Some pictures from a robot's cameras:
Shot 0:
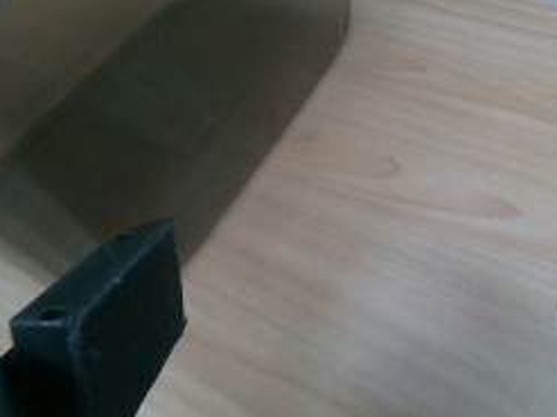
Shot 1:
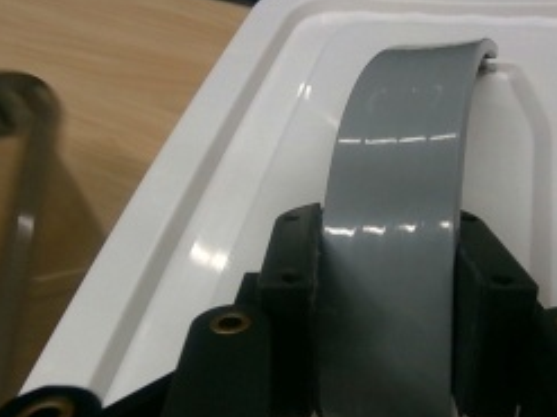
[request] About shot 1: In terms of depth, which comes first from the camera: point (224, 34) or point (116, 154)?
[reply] point (116, 154)
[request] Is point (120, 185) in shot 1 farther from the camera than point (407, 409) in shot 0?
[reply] yes
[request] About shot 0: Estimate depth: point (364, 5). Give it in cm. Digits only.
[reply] 27.7
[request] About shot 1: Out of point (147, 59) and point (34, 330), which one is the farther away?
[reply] point (147, 59)
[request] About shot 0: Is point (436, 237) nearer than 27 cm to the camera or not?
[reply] yes
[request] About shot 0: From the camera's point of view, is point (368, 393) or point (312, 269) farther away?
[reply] point (312, 269)
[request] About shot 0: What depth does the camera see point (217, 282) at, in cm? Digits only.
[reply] 18.8
